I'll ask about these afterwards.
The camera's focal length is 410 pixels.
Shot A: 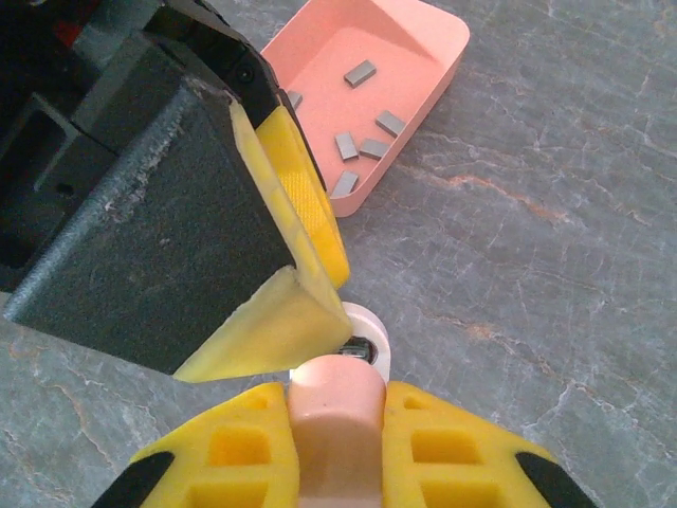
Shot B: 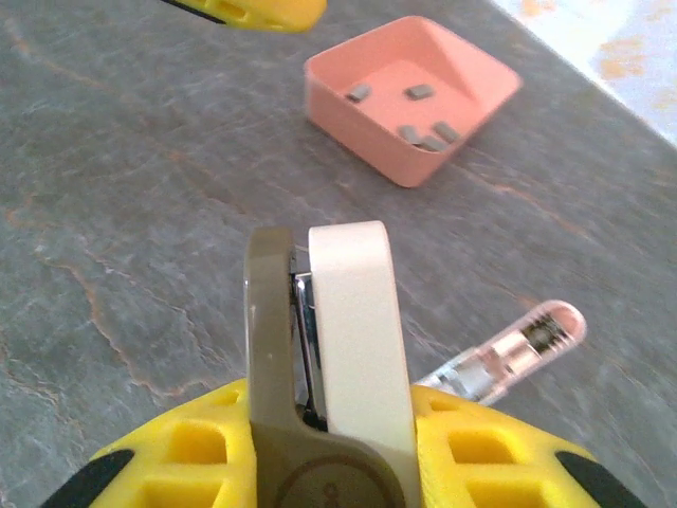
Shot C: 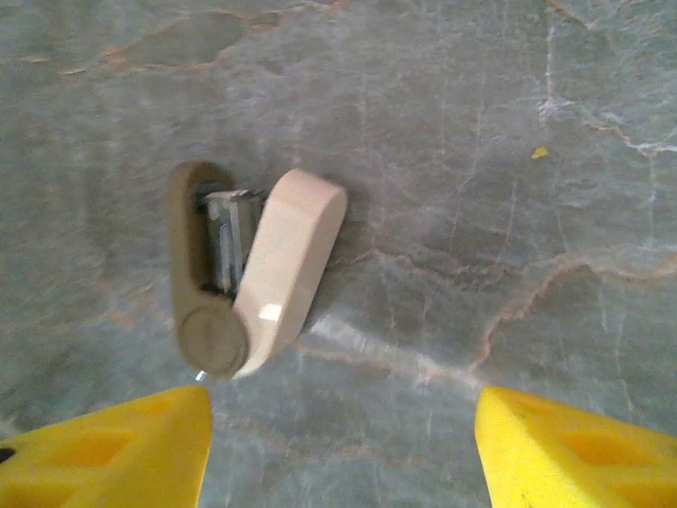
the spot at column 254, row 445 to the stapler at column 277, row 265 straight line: 0.083 m
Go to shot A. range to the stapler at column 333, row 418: 0.074 m
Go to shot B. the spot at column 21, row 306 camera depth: 0.210 m
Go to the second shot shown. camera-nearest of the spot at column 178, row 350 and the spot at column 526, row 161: the spot at column 178, row 350
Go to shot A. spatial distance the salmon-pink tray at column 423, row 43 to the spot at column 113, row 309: 0.342 m
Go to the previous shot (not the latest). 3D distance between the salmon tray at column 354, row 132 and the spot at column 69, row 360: 0.233 m
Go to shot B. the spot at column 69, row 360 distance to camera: 0.201 m
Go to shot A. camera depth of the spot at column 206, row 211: 0.072 m
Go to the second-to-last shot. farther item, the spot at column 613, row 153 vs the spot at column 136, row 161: the spot at column 613, row 153
